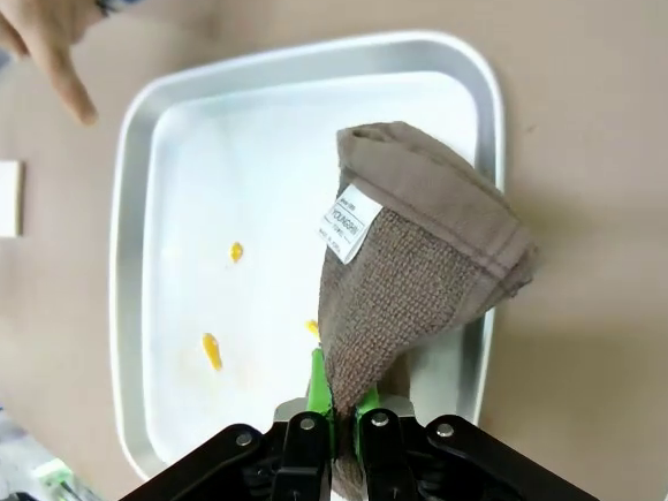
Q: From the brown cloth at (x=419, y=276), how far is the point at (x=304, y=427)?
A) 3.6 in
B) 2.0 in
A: B
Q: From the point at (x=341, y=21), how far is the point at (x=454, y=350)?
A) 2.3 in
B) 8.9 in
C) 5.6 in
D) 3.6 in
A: B
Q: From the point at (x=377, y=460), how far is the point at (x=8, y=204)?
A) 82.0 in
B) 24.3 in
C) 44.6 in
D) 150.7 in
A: B
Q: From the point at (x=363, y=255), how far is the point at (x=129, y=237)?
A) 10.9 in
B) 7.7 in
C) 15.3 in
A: A
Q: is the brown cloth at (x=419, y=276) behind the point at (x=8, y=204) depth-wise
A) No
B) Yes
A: A
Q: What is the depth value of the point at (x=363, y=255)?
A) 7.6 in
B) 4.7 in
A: B
